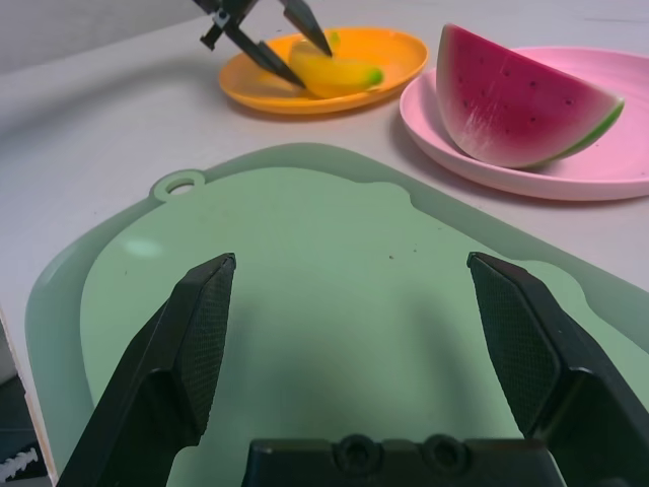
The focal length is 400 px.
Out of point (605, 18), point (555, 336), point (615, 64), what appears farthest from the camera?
point (605, 18)

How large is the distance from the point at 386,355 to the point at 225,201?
147mm

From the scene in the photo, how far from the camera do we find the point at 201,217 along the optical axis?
0.244 m

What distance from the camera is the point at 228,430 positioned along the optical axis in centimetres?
14.5

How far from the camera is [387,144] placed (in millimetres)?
292

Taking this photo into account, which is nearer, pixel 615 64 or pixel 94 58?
pixel 615 64

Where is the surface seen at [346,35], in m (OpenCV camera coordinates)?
(0.031, -0.237, 0.452)

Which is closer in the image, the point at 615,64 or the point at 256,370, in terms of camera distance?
the point at 256,370

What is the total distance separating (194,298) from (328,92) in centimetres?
29.3

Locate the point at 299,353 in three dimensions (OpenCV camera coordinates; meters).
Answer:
(-0.008, 0.046, 0.167)

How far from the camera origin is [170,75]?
0.475m

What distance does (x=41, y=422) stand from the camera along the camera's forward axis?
0.156 meters

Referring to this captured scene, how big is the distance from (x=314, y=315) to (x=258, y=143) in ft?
0.607

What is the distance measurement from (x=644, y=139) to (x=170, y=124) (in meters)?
0.368

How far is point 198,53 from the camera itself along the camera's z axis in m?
0.529

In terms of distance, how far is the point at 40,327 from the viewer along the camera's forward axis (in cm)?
19.2

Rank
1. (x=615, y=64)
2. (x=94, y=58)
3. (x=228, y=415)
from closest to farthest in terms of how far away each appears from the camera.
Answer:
(x=228, y=415) < (x=615, y=64) < (x=94, y=58)

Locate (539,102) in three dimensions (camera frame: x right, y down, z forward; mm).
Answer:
(117, -74, 209)

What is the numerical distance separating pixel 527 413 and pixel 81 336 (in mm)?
185

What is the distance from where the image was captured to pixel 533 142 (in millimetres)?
217

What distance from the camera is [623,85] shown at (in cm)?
29.0

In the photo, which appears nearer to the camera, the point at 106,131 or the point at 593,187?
the point at 593,187

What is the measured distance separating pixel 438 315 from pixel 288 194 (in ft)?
0.411
